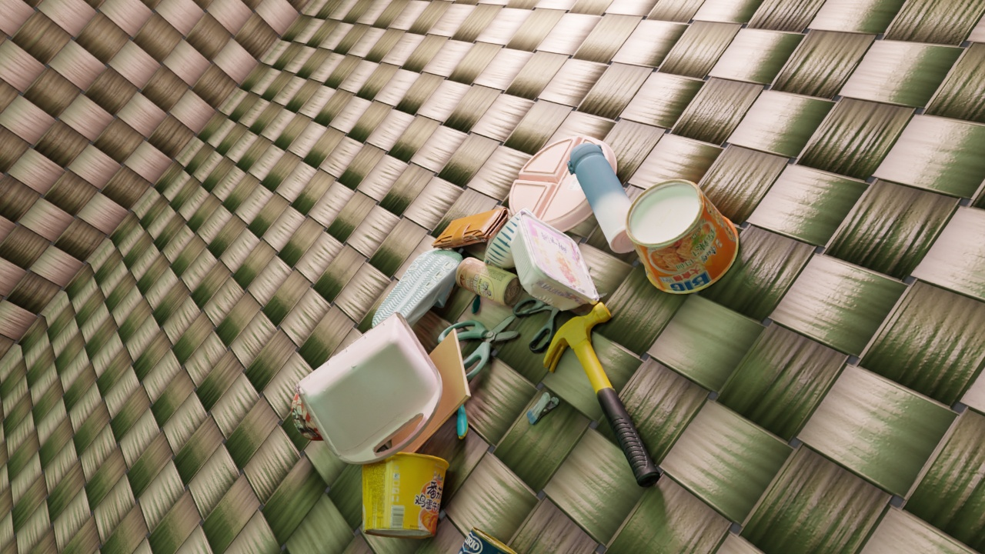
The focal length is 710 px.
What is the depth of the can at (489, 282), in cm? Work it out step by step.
Opposite edges: (456, 269), (521, 294)
Actual size ≈ 12.5 cm
Apparent size = √((521 - 456)² + (294 - 269)²) = 70 px
Depth = focal length · actual size / apparent size = 710 · 12.5 / 70 = 126.8 cm
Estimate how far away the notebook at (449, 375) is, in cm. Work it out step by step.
Opposite edges: (456, 330), (403, 452)
Actual size ≈ 22.5 cm
Apparent size = √((456 - 403)² + (452 - 330)²) = 133 px
Depth = focal length · actual size / apparent size = 710 · 22.5 / 133 = 120.1 cm
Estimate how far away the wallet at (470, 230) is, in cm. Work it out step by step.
Opposite edges: (433, 242), (506, 219)
Actual size ≈ 15.0 cm
Apparent size = √((506 - 433)² + (242 - 219)²) = 77 px
Depth = focal length · actual size / apparent size = 710 · 15.0 / 77 = 138.3 cm
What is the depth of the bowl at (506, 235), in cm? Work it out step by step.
Opposite edges: (521, 209), (499, 268)
Actual size ≈ 11.1 cm
Apparent size = √((521 - 499)² + (268 - 209)²) = 63 px
Depth = focal length · actual size / apparent size = 710 · 11.1 / 63 = 125.1 cm
